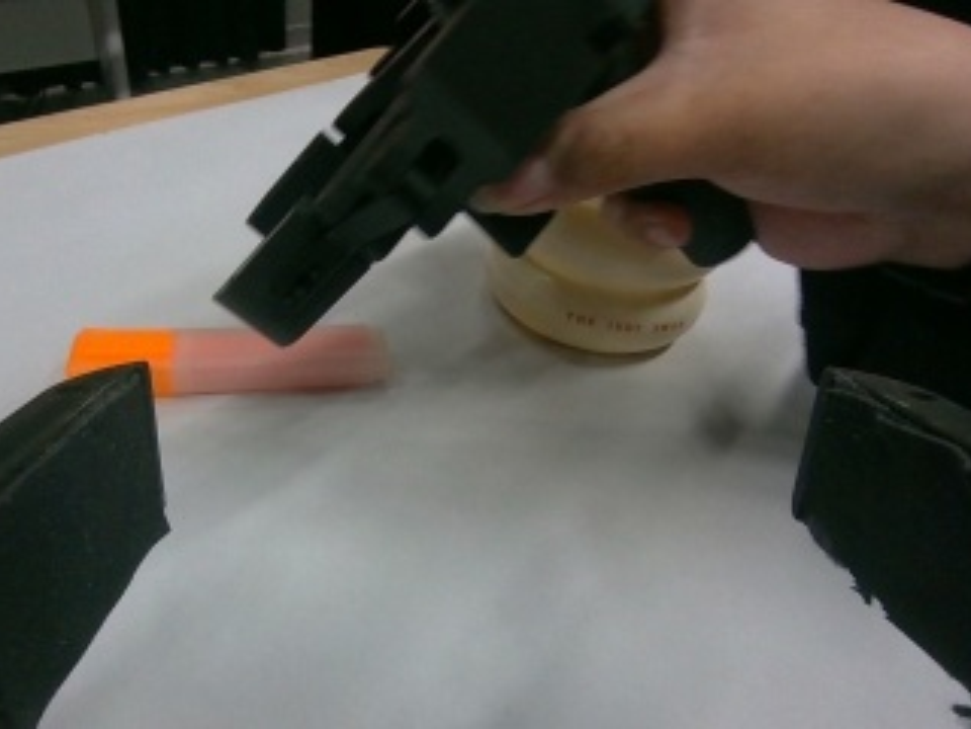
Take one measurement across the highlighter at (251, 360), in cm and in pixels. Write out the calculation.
Physical size ≈ 11.3 cm
Opposite edges: (68, 363), (386, 359)
Size in pixels = √((386 - 68)² + (363 - 359)²) = 318 px
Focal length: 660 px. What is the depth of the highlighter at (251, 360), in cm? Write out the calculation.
Depth = focal length · physical size / size in pixels = 660 · 11.3 / 318 = 23.5 cm
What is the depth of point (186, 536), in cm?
19.8
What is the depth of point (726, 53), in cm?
15.3
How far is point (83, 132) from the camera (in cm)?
45.9
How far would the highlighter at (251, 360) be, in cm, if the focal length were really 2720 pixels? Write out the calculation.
Depth = focal length · physical size / size in pixels = 2720 · 11.3 / 318 = 96.7 cm
